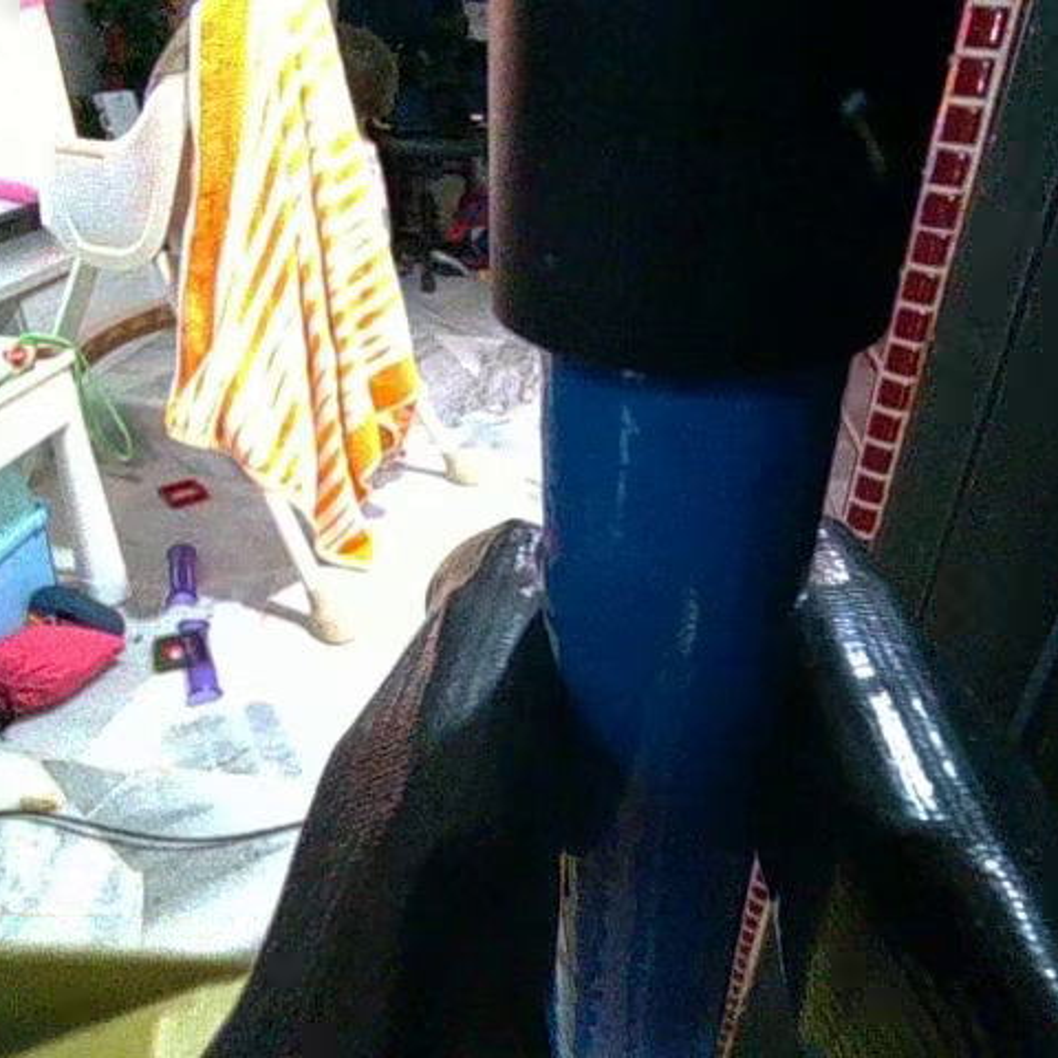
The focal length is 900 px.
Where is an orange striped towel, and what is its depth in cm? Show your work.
Location: (300, 309)
Edges: (174, 279), (399, 286)
Size in the image = √((399 − 174)² + (286 − 279)²) = 225 px
Actual size ≈ 32.7 cm
Distance from the camera = focal length × actual size / size in the image = 900 × 32.7 / 225 = 130.8 cm
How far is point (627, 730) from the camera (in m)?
0.067
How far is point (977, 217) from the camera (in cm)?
41.8
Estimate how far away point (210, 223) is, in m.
1.161
